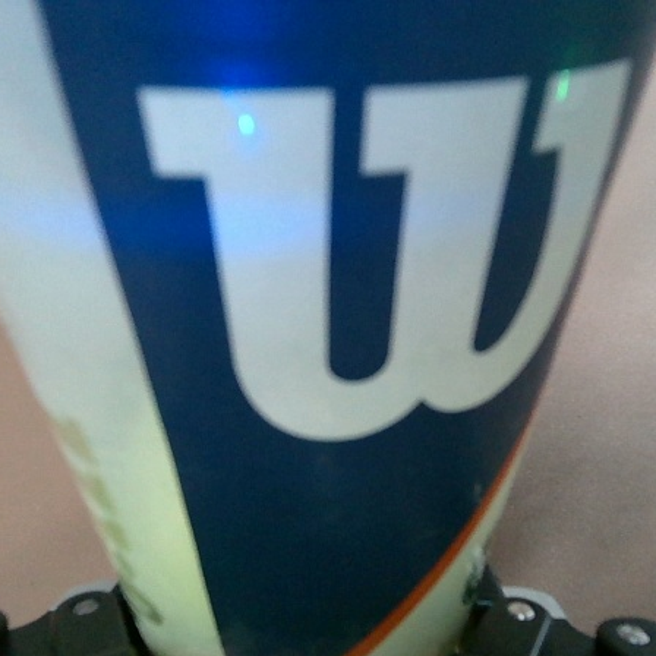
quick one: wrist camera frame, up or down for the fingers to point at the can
up
